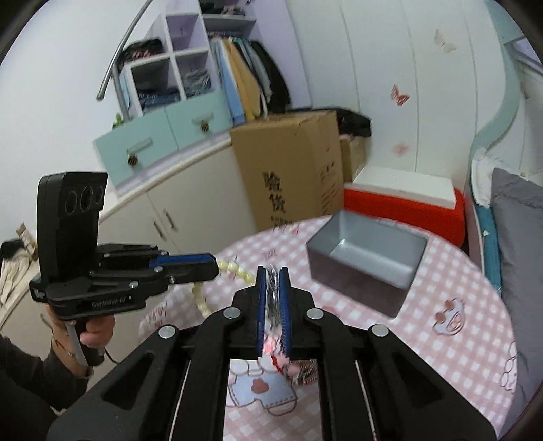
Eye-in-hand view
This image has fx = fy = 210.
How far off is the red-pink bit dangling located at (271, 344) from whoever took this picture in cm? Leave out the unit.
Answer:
22.2
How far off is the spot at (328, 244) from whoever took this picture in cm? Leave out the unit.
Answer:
30.7
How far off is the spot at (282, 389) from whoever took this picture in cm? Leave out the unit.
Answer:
17.4
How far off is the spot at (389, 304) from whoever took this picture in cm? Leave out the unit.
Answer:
20.2
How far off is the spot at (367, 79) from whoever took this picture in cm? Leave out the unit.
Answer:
97.2
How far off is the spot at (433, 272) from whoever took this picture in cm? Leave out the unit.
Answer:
23.9
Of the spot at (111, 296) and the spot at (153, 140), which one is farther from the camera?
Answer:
spot at (153, 140)
